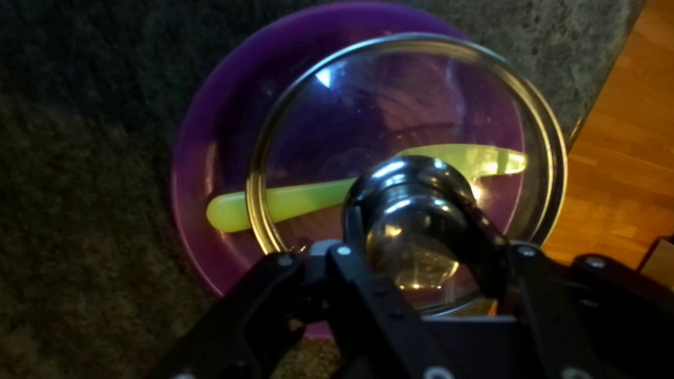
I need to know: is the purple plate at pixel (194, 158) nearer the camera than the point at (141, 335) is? Yep
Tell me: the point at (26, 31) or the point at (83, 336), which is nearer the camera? The nearer one is the point at (26, 31).
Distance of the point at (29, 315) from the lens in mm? 210 mm.
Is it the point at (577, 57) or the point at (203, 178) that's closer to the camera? The point at (203, 178) is nearer the lens.
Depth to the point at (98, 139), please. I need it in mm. About 185 mm from the camera.
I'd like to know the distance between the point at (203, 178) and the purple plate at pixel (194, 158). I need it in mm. Roughly 12 mm in a straight line.
